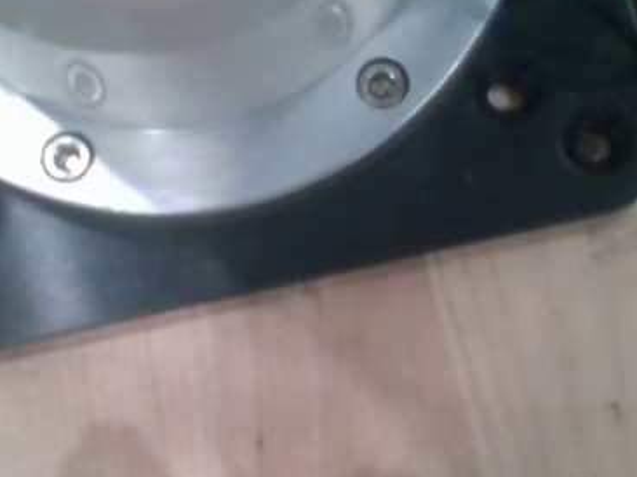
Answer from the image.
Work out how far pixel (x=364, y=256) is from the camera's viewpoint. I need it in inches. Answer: Roughly 7.2 inches.
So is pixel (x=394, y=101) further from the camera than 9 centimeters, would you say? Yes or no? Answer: Yes.
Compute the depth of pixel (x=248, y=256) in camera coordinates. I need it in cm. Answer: Roughly 18.4 centimeters.
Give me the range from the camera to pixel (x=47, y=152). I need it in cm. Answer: Roughly 17.7 centimeters.
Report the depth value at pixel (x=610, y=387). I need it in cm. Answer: Roughly 18.2 centimeters.
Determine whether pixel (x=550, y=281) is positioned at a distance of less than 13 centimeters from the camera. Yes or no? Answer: No.
